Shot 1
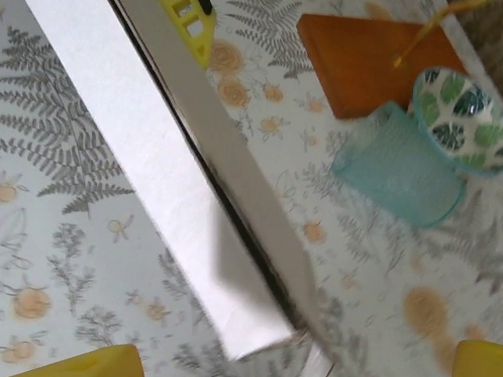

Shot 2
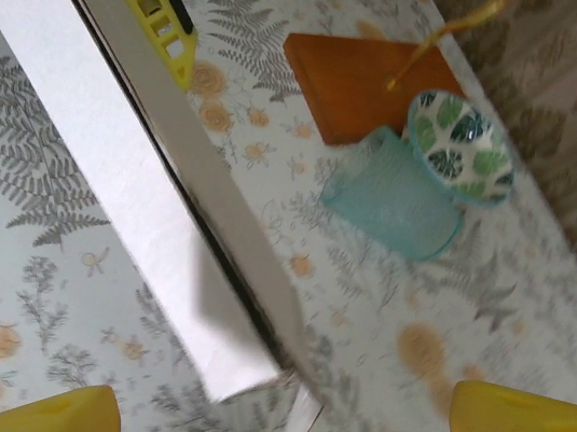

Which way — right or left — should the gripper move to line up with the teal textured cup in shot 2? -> Right
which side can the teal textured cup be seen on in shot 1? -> Right
